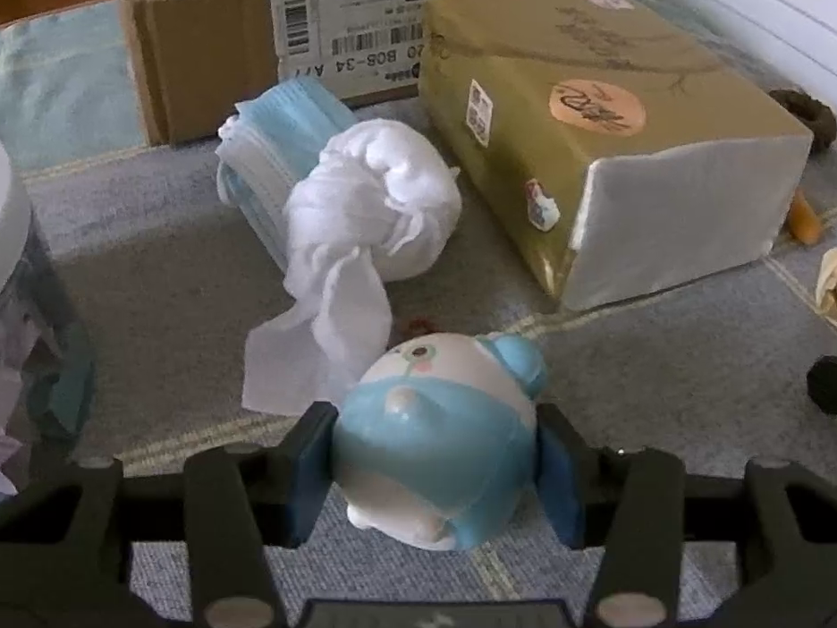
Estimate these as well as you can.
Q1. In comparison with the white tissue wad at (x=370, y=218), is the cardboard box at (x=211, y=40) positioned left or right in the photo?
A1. Left

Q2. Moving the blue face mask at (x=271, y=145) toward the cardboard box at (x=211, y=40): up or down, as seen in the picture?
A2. Up

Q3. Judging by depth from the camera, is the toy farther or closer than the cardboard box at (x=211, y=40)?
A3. Closer

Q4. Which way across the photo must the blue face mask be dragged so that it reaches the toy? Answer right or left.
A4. Right

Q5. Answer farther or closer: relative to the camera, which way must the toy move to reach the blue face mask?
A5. Farther

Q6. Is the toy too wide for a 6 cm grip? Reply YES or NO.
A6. NO

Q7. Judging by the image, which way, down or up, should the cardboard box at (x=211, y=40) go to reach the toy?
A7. Down

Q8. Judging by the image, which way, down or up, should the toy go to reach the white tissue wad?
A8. Up

